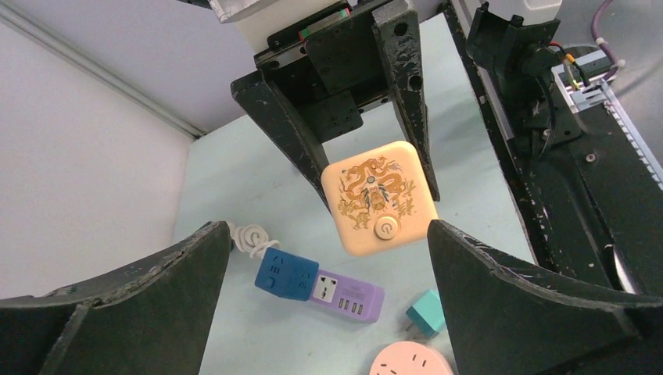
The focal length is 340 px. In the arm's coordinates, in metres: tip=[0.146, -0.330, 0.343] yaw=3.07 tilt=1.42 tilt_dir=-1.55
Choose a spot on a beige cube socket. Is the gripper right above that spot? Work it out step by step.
Beige cube socket: at (376, 189)
Going straight down, the gripper lands at: (377, 259)
Gap right in the image ≈ 0.010 m
Gap up in the image ≈ 0.034 m
Image right, in the arm's axes = (cos(yaw), sin(yaw)) = (cos(3.07), sin(3.07)) = (-0.997, 0.072)
Image up, in the arm's axes = (-sin(yaw), cos(yaw)) = (-0.072, -0.997)
Move = gap right × image right + gap up × image up = 0.010 × (-0.997, 0.072) + 0.034 × (-0.072, -0.997) = (-0.012, -0.033) m
Target = tip + move = (0.146, -0.330) + (-0.012, -0.033) = (0.134, -0.363) m
Distance to move = √((-0.012)² + (-0.033)²) = 0.035 m
Lined up (within 0.02 m)? 0.035 ≥ 0.02, so no
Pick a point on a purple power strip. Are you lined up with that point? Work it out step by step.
Purple power strip: at (349, 296)
Going straight down, the gripper lands at: (377, 259)
Gap right in the image ≈ -0.154 m
Gap up in the image ≈ 0.040 m (measured in the arm's xy plane; from this camera angle, the point appears below the landing spot)
Image right, in the arm's axes = (cos(yaw), sin(yaw)) = (cos(3.07), sin(3.07)) = (-0.997, 0.072)
Image up, in the arm's axes = (-sin(yaw), cos(yaw)) = (-0.072, -0.997)
Move = gap right × image right + gap up × image up = -0.154 × (-0.997, 0.072) + 0.040 × (-0.072, -0.997) = (0.151, -0.051) m
Target = tip + move = (0.146, -0.330) + (0.151, -0.051) = (0.297, -0.381) m
Distance to move = √(0.151² + (-0.051)²) = 0.159 m
Lined up (within 0.02 m)? 0.159 ≥ 0.02, so no
